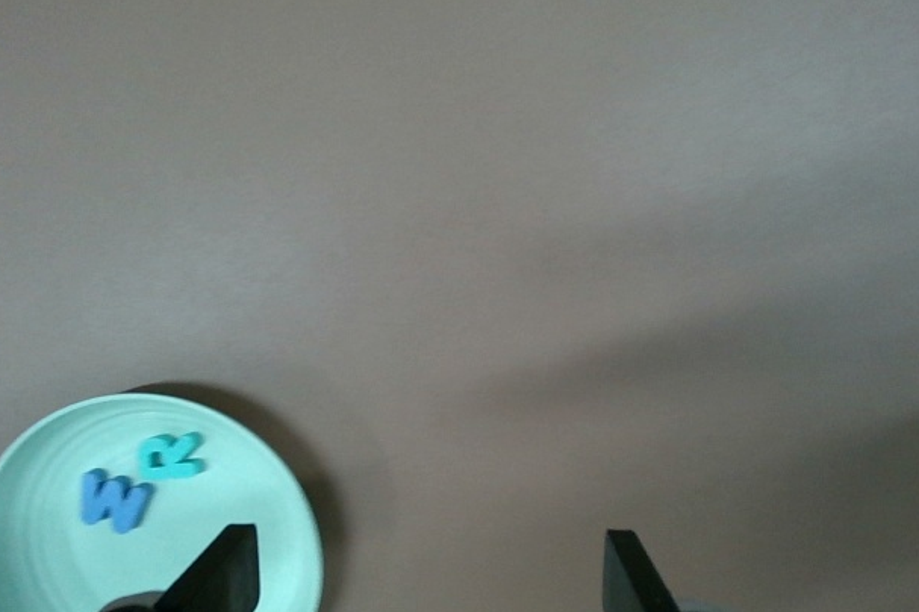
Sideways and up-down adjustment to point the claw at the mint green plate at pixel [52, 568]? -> 24.6 cm to the left and 9.7 cm down.
